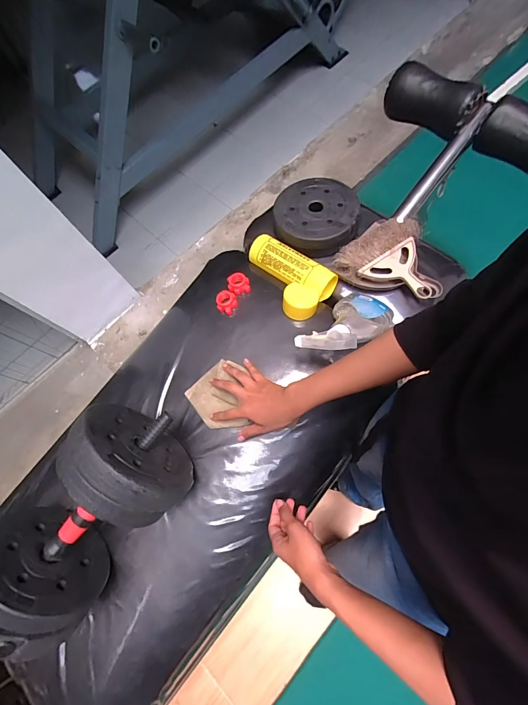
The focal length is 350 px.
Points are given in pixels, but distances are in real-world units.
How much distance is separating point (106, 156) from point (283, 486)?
164.4cm

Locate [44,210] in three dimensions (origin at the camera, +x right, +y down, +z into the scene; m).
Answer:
(-0.590, -0.380, 0.935)

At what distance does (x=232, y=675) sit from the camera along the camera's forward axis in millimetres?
1033

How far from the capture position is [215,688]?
1.029 metres

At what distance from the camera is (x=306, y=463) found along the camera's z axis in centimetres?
59.1

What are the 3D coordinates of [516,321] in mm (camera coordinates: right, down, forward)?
(157, -19, 216)

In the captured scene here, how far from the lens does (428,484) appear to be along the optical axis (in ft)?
0.941

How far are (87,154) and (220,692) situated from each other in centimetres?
214.9

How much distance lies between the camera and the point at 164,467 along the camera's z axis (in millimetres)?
521

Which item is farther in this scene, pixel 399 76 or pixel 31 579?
pixel 399 76

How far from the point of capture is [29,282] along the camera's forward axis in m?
1.043

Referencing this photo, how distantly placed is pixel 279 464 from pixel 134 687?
0.407 m

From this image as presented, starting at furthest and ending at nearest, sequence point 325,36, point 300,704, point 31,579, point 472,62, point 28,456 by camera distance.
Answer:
point 325,36 > point 472,62 > point 28,456 > point 300,704 > point 31,579

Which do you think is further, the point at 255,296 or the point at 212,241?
the point at 212,241

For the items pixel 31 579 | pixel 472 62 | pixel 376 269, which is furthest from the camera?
pixel 472 62

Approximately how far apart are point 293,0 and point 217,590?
238.5 centimetres

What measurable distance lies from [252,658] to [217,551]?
77.0 centimetres

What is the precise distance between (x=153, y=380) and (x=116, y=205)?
137.4 cm

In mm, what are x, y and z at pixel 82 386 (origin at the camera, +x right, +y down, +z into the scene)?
(-706, 132, 1354)

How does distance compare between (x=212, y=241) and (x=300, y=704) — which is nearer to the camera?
(x=300, y=704)

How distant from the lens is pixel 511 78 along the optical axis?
1438 mm

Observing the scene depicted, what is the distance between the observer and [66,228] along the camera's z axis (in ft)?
3.364

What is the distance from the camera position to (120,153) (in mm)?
1639
